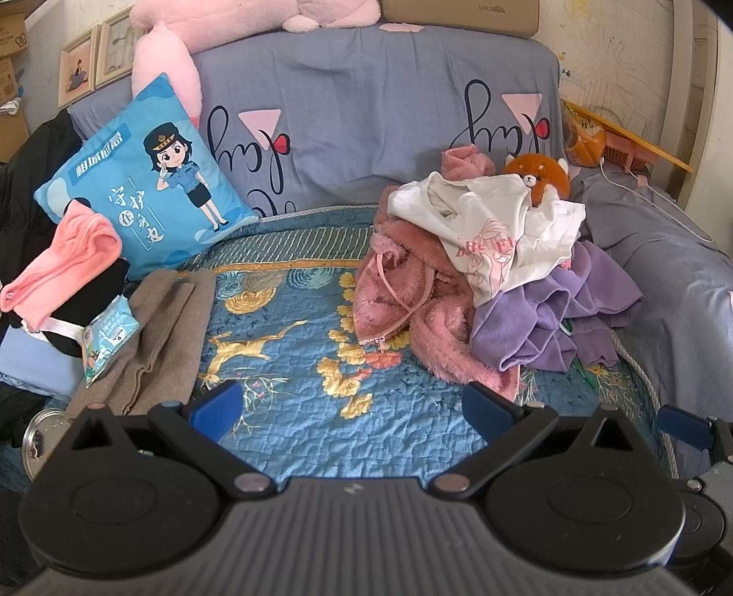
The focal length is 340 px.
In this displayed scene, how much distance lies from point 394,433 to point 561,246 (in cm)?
36.5

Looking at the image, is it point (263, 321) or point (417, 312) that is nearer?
point (417, 312)

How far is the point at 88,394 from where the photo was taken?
376mm

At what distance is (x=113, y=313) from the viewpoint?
43.0 cm

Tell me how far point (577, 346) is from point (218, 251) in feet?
2.41

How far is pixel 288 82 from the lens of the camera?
2.103 ft

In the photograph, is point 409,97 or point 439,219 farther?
point 409,97

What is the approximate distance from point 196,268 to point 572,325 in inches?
28.75

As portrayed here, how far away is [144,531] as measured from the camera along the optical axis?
0.04m

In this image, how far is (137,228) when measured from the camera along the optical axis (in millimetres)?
598

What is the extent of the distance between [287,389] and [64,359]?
0.42 m

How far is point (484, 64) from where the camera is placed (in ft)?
1.93

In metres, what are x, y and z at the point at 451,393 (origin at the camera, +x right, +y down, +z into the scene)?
(0.133, 0.124, 0.431)

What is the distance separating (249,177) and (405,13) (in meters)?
0.54

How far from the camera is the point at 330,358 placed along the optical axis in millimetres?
489

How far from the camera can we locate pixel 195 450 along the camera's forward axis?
6.8cm

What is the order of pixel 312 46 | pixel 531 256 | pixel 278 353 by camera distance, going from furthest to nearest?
pixel 312 46, pixel 278 353, pixel 531 256

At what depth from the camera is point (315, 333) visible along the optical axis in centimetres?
52.5

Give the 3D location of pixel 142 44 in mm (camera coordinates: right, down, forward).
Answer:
(-491, -600, 515)

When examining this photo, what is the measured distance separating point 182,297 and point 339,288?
0.29 meters

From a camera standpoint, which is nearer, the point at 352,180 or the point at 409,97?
the point at 409,97

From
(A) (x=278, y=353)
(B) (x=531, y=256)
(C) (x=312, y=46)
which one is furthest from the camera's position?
(C) (x=312, y=46)

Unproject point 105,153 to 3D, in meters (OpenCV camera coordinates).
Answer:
(-0.531, -0.316, 0.544)
